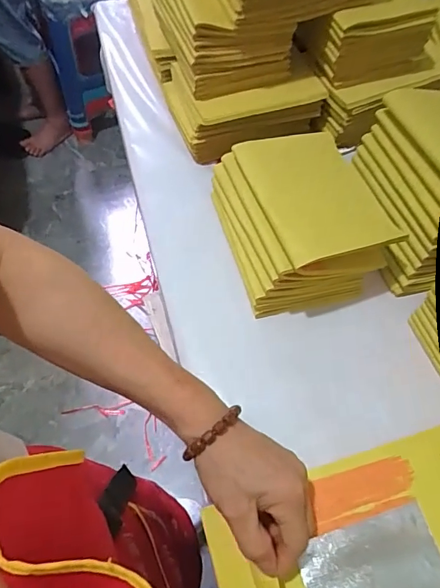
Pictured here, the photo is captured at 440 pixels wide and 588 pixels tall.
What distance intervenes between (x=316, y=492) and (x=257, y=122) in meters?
0.409

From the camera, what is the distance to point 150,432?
1270 millimetres

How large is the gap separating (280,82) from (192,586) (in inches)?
29.71

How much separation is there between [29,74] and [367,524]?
6.385 ft

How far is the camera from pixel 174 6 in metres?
0.502

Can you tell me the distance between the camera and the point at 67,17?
154.3 centimetres

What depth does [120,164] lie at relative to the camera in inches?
73.19

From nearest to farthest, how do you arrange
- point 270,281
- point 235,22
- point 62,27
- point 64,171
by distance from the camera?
point 270,281 < point 235,22 < point 62,27 < point 64,171

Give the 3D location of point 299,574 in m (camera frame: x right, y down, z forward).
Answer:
(0.059, 0.206, 0.330)

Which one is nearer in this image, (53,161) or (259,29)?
(259,29)

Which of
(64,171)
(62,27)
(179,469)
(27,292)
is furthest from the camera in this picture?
(64,171)

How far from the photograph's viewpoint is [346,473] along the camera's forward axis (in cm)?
36.3

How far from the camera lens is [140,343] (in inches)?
12.70

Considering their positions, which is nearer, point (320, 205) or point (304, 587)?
point (304, 587)

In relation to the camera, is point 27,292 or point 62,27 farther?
point 62,27

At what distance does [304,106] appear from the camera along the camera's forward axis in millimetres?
542

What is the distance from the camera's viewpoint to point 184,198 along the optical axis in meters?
0.564

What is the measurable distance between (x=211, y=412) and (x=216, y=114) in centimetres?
34.7

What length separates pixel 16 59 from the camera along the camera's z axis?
5.461ft

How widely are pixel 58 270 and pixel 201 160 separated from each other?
31.2cm

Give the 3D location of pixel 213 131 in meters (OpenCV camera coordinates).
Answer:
(-0.008, -0.190, 0.526)

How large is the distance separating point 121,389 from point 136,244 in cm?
142.5

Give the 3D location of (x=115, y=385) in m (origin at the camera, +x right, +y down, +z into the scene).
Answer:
(-0.073, 0.064, 0.314)
